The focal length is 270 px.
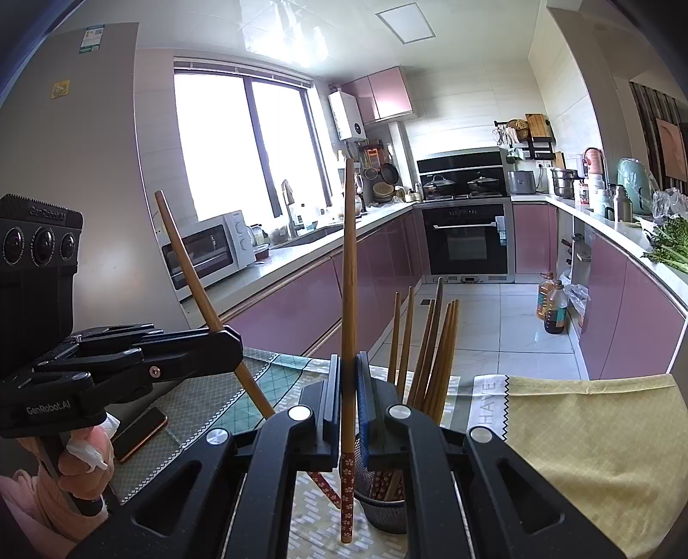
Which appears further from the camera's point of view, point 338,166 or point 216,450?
point 338,166

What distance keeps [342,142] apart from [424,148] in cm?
90.0

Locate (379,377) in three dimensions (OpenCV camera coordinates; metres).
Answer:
(0.054, 0.126, 0.404)

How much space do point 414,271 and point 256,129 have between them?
1.815 m

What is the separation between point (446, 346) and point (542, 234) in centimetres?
233.0

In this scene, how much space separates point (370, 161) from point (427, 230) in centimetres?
101.2

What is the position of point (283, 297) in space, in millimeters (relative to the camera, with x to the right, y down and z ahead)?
(-233, 1, 972)

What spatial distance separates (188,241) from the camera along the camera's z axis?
2.707 ft

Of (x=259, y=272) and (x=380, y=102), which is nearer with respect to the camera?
(x=259, y=272)

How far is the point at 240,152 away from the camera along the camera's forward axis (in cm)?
151.4

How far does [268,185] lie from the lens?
1.753 meters

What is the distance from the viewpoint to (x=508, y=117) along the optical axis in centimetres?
181.2

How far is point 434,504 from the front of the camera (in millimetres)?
43

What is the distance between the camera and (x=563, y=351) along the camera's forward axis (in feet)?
3.861

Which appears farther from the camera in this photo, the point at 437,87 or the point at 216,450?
the point at 437,87

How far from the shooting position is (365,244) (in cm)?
155.1

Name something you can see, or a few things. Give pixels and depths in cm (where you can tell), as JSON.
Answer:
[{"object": "phone", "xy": [140, 432], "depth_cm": 34.7}, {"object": "mesh holder", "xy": [383, 514]}, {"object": "oven", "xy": [467, 241], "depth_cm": 216.6}]

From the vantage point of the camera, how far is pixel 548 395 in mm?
258
